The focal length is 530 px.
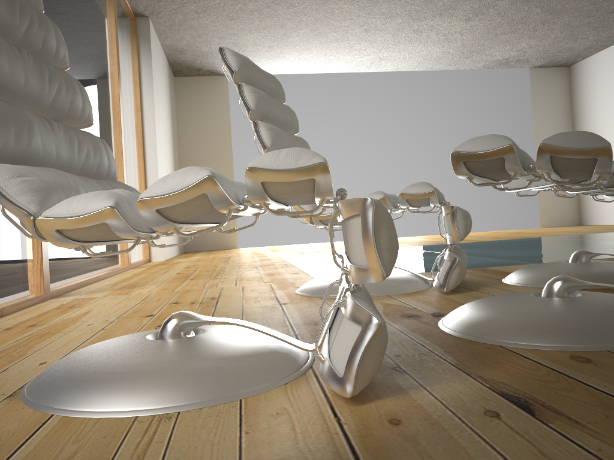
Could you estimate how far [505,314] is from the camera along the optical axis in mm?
1148

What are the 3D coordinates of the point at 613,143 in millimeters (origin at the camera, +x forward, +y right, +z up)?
(7344, 4230, 977)

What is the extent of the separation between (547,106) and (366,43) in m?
3.39

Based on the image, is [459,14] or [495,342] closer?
[495,342]

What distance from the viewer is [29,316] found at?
75.3 inches

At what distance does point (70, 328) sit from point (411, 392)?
1174 millimetres

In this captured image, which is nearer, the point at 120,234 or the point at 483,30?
the point at 120,234

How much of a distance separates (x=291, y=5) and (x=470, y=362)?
16.1 ft

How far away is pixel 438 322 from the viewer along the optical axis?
52.4 inches

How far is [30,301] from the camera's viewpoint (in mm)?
2228

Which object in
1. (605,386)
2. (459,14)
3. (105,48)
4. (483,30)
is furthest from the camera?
(483,30)

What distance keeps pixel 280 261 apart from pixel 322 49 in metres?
3.55

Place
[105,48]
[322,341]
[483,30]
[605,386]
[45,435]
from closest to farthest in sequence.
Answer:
[45,435] < [605,386] < [322,341] < [105,48] < [483,30]

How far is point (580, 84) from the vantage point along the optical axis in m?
7.96

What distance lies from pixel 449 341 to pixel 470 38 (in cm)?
623

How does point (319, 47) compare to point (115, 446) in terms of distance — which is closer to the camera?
point (115, 446)

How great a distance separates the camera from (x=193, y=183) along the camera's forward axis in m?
0.78

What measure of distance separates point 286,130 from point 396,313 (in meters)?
1.16

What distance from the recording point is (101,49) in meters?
3.84

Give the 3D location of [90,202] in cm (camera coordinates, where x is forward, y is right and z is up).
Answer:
(80, -32, 2)

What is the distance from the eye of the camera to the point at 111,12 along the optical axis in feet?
14.0

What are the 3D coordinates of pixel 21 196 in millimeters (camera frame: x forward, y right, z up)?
(799, -430, 27)

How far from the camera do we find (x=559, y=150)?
992 millimetres
